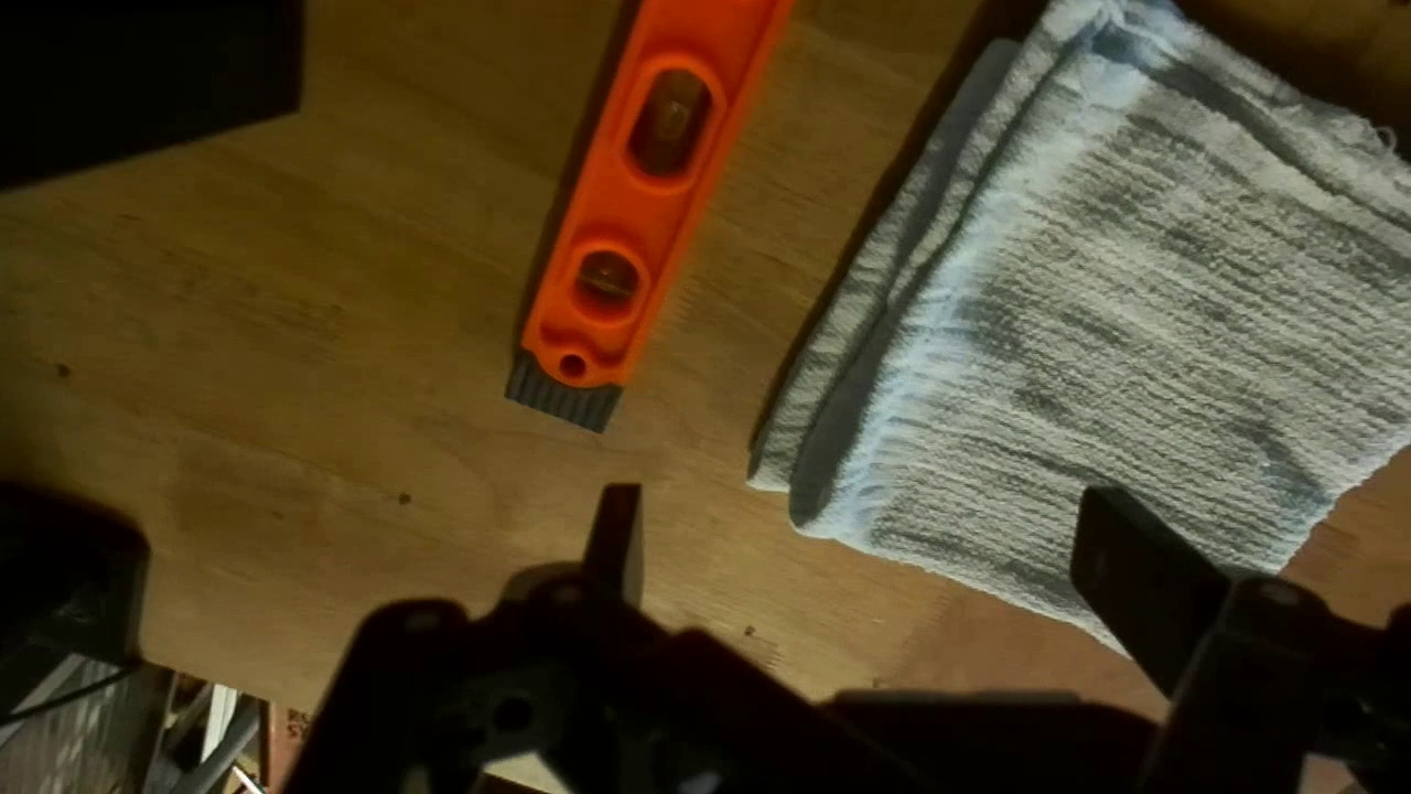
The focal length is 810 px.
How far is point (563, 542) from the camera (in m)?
0.346
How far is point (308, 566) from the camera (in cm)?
36.1
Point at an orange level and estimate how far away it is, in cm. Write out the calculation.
Location: (698, 47)
Endpoints: (588, 154), (704, 204)
Span in the image = sqrt((704 - 588)**2 + (204 - 154)**2) = 126 px
Real span ~ 4.0 cm
Depth = focal length * real span / span in the image = 810 * 4.0 / 126 = 25.7 cm
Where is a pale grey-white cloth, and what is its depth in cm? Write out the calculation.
Location: (1119, 312)
Endpoints: (988, 591), (1289, 87)
Span in the image = sqrt((1289 - 988)**2 + (591 - 87)**2) = 587 px
Real span ~ 19.8 cm
Depth = focal length * real span / span in the image = 810 * 19.8 / 587 = 27.3 cm
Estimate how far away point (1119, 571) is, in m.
0.143
